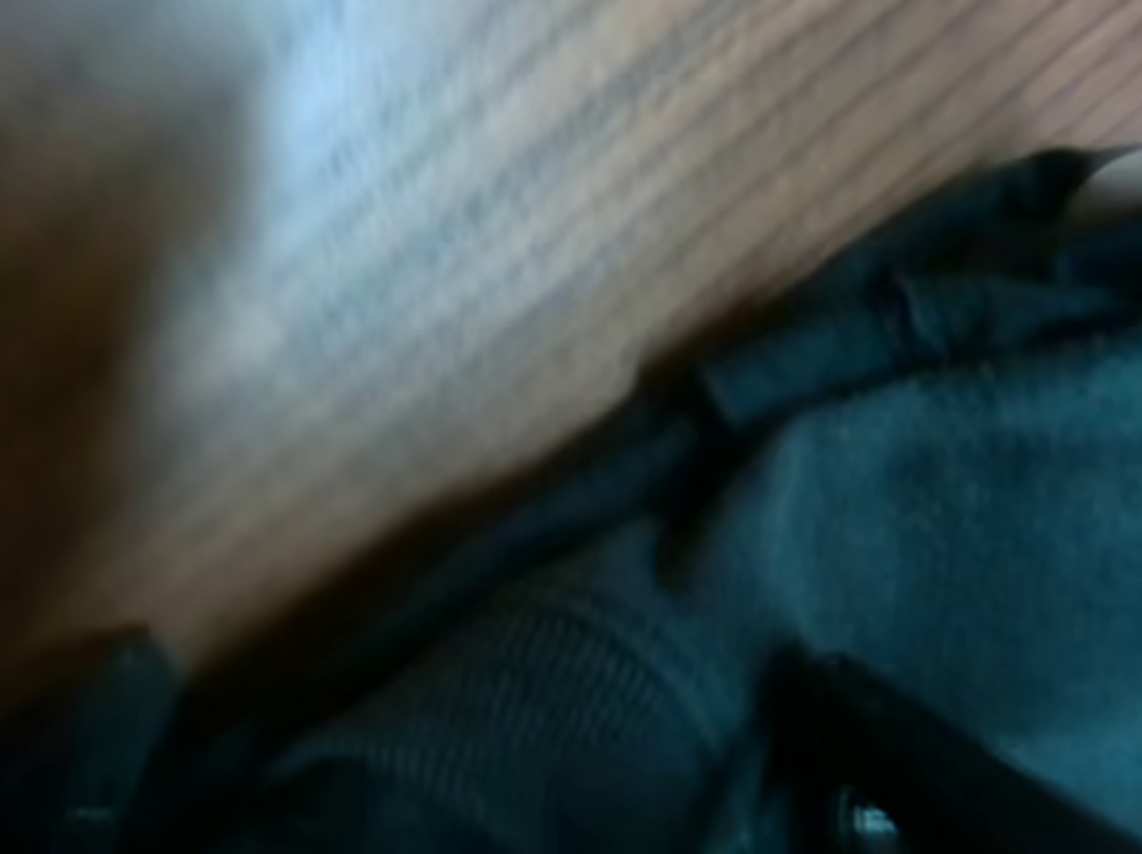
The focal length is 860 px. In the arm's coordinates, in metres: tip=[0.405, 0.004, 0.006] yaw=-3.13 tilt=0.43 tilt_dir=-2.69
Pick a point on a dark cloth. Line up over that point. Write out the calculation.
Dark cloth: at (884, 496)
Where the gripper would land: (482, 685)
Error right in the image ≈ 0.041 m
Error up in the image ≈ 0.022 m
Image right, in the arm's axes = (cos(yaw), sin(yaw)) = (cos(-3.13), sin(-3.13)) = (-1.000, -0.012)
Image up, in the arm's axes = (-sin(yaw), cos(yaw)) = (0.012, -1.000)
Move = error right × image right + error up × image up = 0.041 × (-1.000, -0.012) + 0.022 × (0.012, -1.000) = (-0.041, -0.022) m
Goal = tip + move = (0.405, 0.004) + (-0.041, -0.022) = (0.364, -0.018) m
Distance to move = √((-0.041)² + (-0.022)²) = 0.047 m
Lined up to begin with (within 0.02 m)? 0.047 ≥ 0.02, so no
